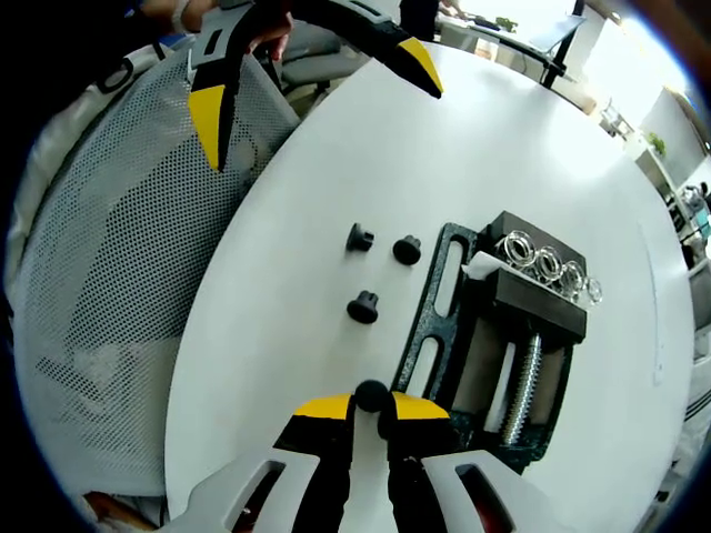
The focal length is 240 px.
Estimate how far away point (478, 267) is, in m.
0.115
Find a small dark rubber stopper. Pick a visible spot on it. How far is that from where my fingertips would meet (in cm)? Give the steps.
Where the fingertips would meet: pixel (372, 388), depth ≈ 12.5 cm
Small dark rubber stopper: pixel (361, 310), depth ≈ 13.5 cm
Ahead = object depth - fingertip depth = 13.5 - 12.5 = 1.0 cm
Right of the fingertips ≈ -0.6 cm
Down from the fingertips ≈ -4.5 cm
Total distance = √(ahead² + right² + down²) = √(1.0² + (-0.6)² + (-4.5)²) = 4.6 cm
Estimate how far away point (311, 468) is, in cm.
4.8
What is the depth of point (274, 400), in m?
0.128
